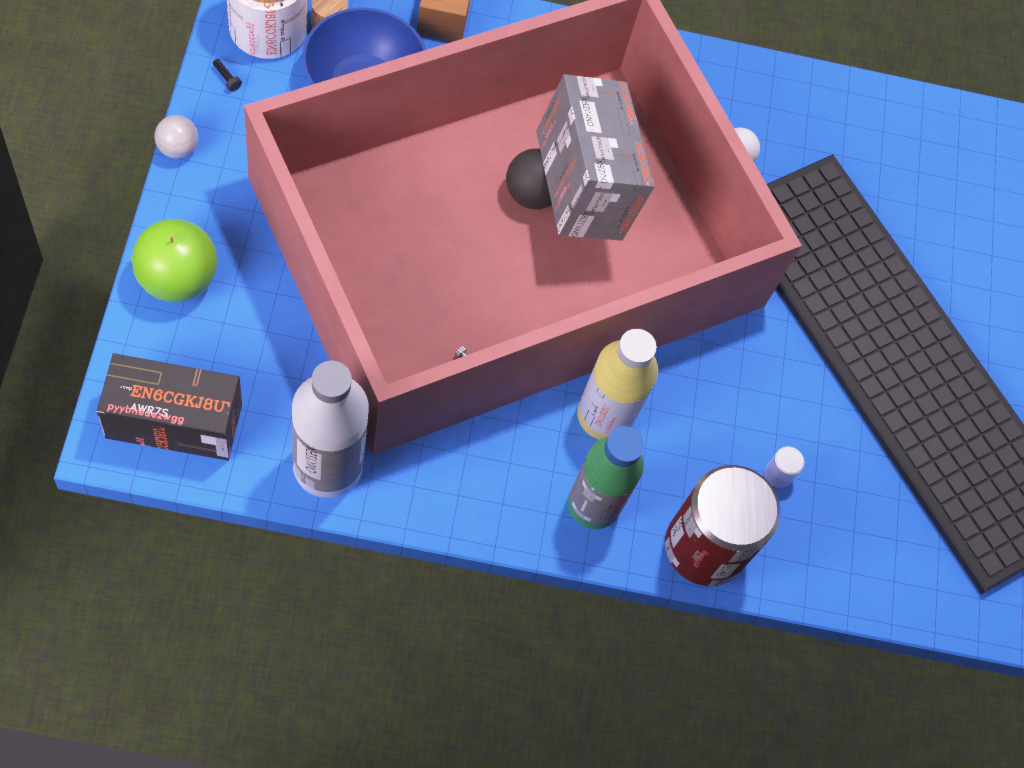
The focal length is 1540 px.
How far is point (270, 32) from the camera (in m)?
1.450
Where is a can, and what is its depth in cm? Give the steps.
Position in the image: (722, 525)
Edge pixels: (689, 496), (754, 555)
Apparent span = √((754 - 689)² + (555 - 496)²) = 88 px
Real span ≈ 7.0 cm
Distance from the camera = focal length · real span / apparent span = 1540 · 7.0 / 88 = 122.5 cm
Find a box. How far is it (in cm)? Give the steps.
Position in the image: (594, 158)
Edge pixels: (577, 76), (612, 239)
Apparent span = √((612 - 577)² + (239 - 76)²) = 167 px
Real span ≈ 14.9 cm
Distance from the camera = focal length · real span / apparent span = 1540 · 14.9 / 167 = 137.4 cm
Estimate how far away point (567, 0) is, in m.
2.626
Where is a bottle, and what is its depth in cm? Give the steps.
Position in the image: (619, 384)
Edge pixels: (593, 371), (646, 397)
Apparent span = √((646 - 593)² + (397 - 371)²) = 59 px
Real span ≈ 4.9 cm
Distance from the camera = focal length · real span / apparent span = 1540 · 4.9 / 59 = 127.9 cm
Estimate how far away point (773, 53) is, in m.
1.573
